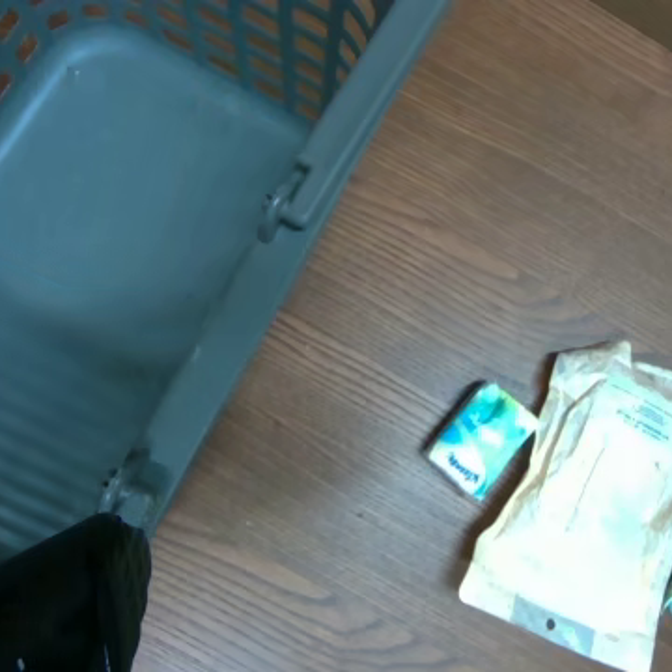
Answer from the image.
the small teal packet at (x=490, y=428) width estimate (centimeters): 5.1
